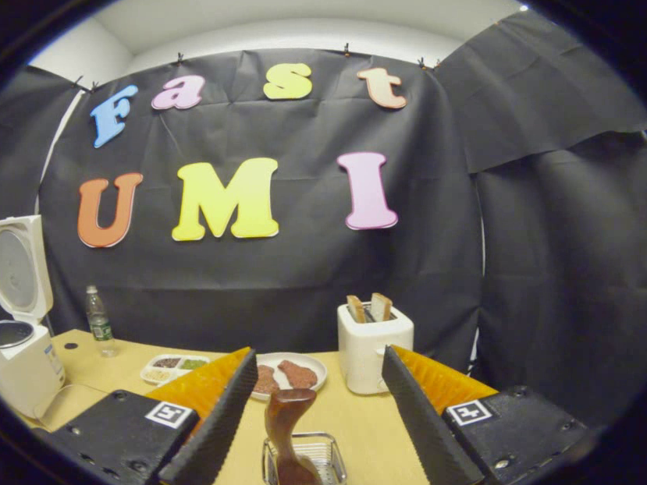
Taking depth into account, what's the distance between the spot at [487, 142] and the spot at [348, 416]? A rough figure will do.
They're about 106 cm apart.
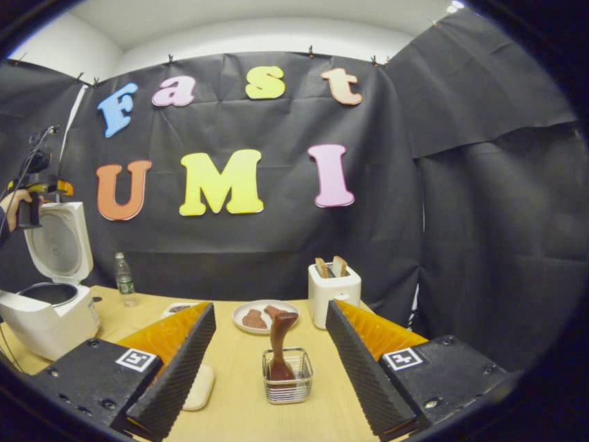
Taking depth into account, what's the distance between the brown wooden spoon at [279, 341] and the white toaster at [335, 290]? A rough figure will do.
They're about 29 cm apart.
